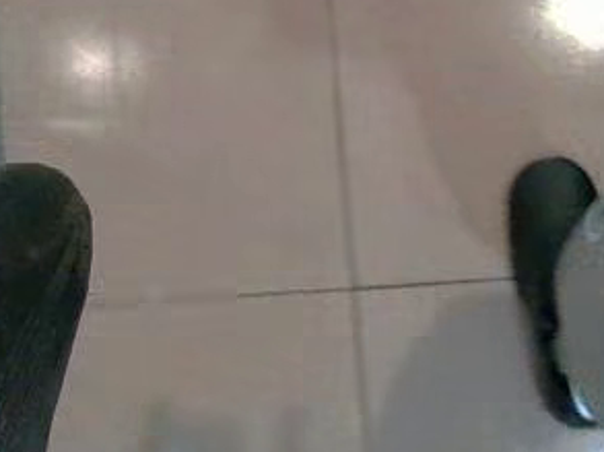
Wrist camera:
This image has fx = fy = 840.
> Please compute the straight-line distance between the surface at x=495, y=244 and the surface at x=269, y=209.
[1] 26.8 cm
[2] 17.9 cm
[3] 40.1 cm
[2]
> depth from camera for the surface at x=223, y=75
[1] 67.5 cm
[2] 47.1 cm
[1]
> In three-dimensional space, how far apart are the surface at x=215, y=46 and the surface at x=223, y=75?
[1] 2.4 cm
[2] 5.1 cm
[1]
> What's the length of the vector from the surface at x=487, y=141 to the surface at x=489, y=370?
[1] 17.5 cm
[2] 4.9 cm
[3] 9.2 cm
[1]
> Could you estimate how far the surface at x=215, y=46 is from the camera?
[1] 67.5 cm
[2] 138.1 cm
[1]
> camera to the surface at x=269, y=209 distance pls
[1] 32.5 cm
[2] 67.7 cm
[2]
